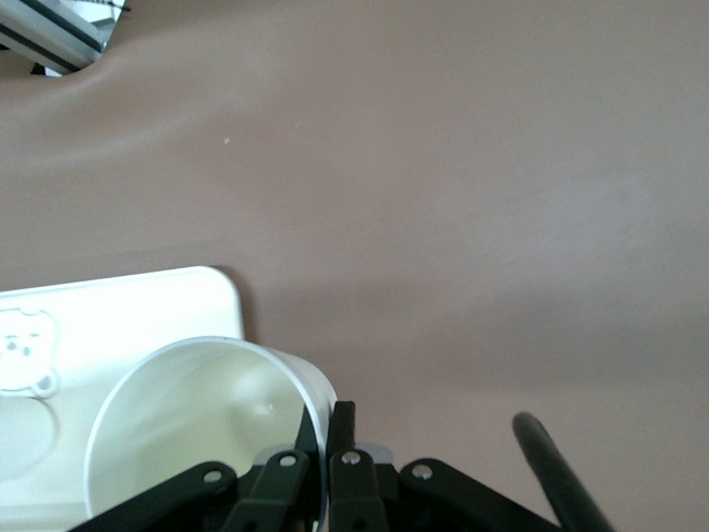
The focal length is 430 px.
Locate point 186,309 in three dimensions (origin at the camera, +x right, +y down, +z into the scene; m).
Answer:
(-0.148, 0.036, 0.371)

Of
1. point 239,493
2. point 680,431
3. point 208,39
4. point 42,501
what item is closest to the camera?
point 239,493

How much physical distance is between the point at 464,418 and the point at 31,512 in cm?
40.8

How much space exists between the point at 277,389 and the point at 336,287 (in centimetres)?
15.3

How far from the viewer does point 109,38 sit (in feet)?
1.264

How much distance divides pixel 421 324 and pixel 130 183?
285mm

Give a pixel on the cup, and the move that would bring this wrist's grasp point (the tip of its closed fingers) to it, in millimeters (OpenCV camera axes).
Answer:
(201, 432), offset (-58, 13, 23)

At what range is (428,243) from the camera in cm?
33.9

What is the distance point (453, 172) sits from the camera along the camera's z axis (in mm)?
336

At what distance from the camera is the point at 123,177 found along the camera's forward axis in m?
0.383

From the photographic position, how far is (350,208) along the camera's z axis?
1.146 ft

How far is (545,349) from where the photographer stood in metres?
0.325

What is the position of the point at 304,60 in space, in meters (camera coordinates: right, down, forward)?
(-0.044, -0.173, 0.356)

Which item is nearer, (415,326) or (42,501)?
(415,326)

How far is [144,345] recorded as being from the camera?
0.379 metres

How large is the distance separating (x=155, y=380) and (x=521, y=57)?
33.2cm

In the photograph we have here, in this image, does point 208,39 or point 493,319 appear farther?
point 208,39

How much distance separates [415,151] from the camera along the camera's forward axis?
1.117 feet
